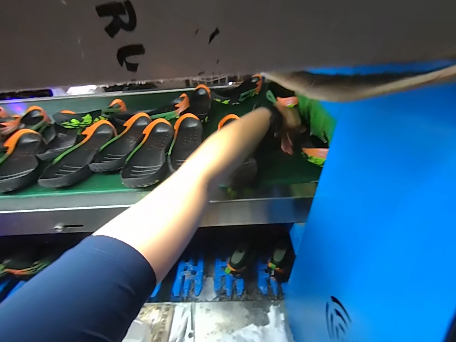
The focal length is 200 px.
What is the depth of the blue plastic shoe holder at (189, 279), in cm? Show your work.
Opposite edges: (182, 260), (182, 299)
Actual size ≈ 13.4 cm
Size in pixels = 299 − 260 = 39 px
Distance from the camera = focal length × actual size / size in pixels = 200 × 13.4 / 39 = 68.7 cm
